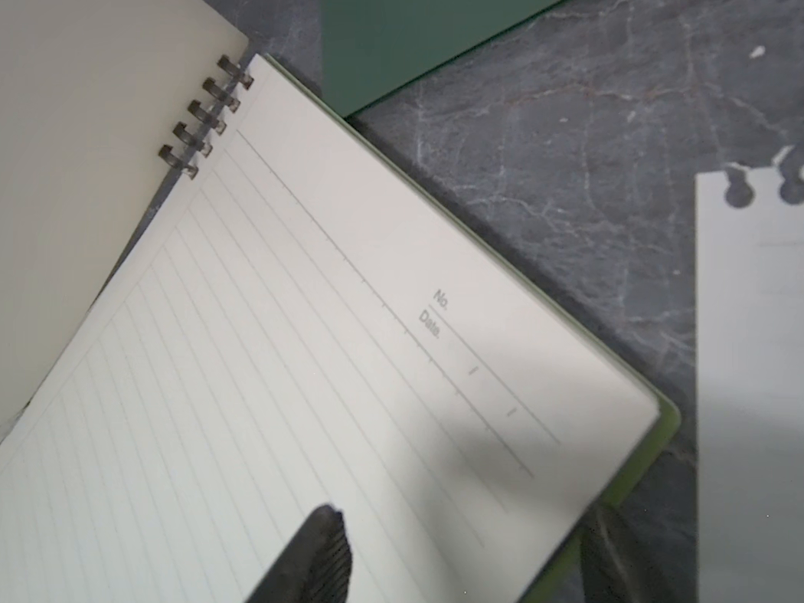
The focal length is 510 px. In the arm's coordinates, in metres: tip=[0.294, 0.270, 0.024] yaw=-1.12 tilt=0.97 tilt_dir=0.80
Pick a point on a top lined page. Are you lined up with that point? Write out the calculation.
Top lined page: at (307, 355)
Where the gripper would land if lowered straight down: (491, 528)
Error right in the image ≈ -0.052 m
Error up in the image ≈ 0.036 m
Image right, in the arm's axes = (cos(yaw), sin(yaw)) = (cos(-1.12), sin(-1.12)) = (0.436, -0.900)
Image up, in the arm's axes = (-sin(yaw), cos(yaw)) = (0.900, 0.436)
Move = error right × image right + error up × image up = -0.052 × (0.436, -0.900) + 0.036 × (0.900, 0.436) = (0.010, 0.062) m
Goal = tip + move = (0.294, 0.270) + (0.010, 0.062) = (0.304, 0.332) m
Distance to move = √(0.010² + 0.062²) = 0.063 m
Lined up (within 0.02 m)? 0.063 ≥ 0.02, so no
